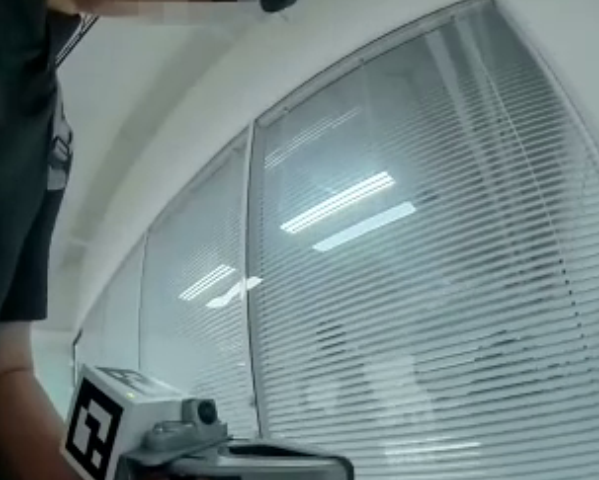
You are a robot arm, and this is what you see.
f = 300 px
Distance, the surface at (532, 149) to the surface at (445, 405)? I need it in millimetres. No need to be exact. 669 mm.
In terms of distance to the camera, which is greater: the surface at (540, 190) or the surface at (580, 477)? The surface at (540, 190).
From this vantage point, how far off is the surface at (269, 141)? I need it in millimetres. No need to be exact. 1442 mm.
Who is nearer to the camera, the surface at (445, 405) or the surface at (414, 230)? The surface at (445, 405).
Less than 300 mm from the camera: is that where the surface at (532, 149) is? No.
